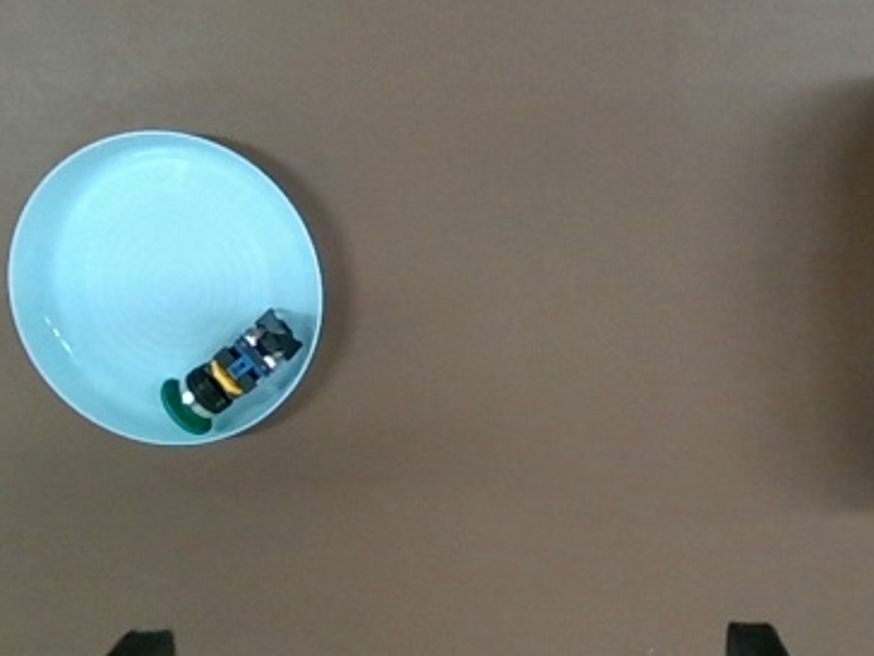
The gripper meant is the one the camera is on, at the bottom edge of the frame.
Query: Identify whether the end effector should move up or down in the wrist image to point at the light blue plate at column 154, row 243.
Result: up
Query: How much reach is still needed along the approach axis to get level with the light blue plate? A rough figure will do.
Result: 0.39 meters
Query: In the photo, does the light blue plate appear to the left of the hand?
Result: yes
